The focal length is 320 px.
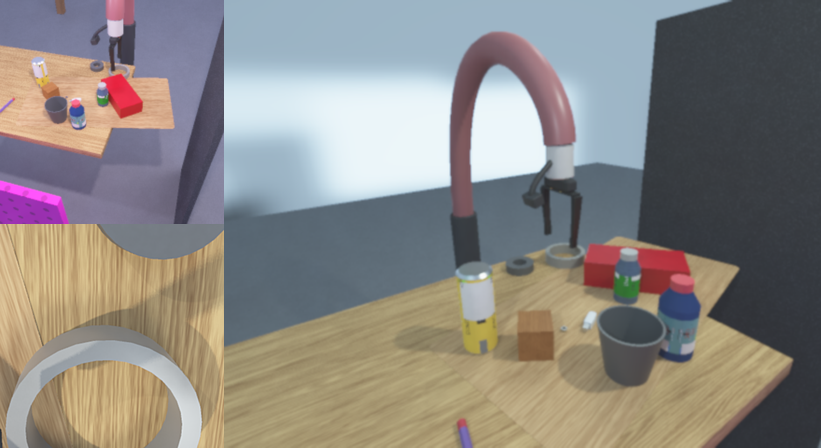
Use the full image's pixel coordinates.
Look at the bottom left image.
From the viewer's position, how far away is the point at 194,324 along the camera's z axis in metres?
0.172

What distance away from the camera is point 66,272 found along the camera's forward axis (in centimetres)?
15.6

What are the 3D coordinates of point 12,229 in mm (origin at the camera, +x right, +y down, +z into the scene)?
(-46, -49, 147)

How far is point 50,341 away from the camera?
0.163 m

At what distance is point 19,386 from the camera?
0.145 m

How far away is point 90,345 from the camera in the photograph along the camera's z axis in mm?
143

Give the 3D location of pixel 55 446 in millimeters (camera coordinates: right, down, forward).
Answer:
(-33, 64, 185)

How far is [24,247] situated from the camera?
150mm

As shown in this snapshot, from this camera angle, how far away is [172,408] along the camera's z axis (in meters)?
0.176

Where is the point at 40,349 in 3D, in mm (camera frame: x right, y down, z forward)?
(-36, 7, 163)

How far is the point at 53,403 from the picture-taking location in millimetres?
176

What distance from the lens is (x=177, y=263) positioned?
0.529 feet

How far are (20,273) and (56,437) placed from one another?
0.094 meters

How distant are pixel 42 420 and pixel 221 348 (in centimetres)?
10.5
